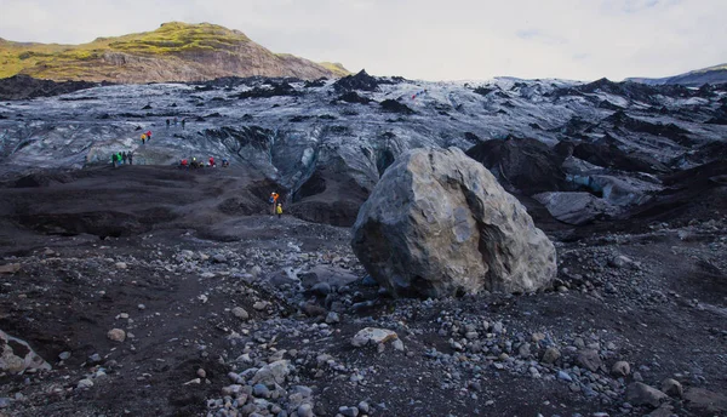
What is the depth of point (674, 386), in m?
6.246
